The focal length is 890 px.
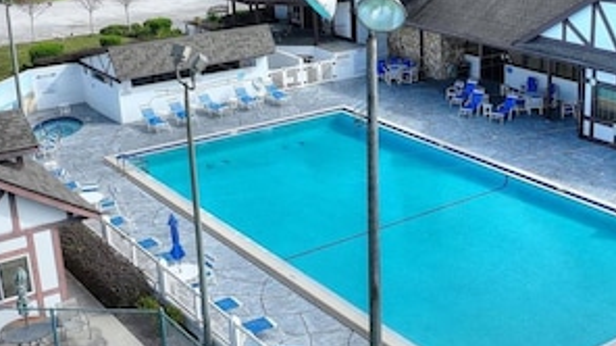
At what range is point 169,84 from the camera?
95.7ft

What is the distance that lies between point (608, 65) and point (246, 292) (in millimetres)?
12077

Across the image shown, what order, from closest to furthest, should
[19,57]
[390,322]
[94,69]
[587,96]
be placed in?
[390,322]
[587,96]
[94,69]
[19,57]

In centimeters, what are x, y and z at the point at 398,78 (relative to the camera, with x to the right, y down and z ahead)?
(323, -337, 3138)

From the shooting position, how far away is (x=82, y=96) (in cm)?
3101

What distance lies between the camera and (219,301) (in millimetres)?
17533

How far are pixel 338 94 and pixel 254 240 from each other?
36.1ft

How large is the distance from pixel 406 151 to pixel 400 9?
18444 mm

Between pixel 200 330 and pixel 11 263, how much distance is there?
3539 mm

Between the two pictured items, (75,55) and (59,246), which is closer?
(59,246)

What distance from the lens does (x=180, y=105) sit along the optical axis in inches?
1142

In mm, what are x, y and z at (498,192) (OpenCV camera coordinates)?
(4936, 516, 22597)

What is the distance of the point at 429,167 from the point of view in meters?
24.5

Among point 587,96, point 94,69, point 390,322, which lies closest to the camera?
point 390,322

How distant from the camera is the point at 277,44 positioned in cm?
3489

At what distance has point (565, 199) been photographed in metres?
21.6

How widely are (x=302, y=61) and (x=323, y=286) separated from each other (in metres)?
15.3

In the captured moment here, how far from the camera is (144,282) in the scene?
17591 mm

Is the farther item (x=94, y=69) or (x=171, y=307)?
(x=94, y=69)

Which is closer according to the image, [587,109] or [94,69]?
[587,109]

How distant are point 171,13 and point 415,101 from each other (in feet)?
61.3

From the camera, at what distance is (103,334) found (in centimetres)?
1677

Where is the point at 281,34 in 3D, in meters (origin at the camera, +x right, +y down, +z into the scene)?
(-1.00, -5.62, 36.35)
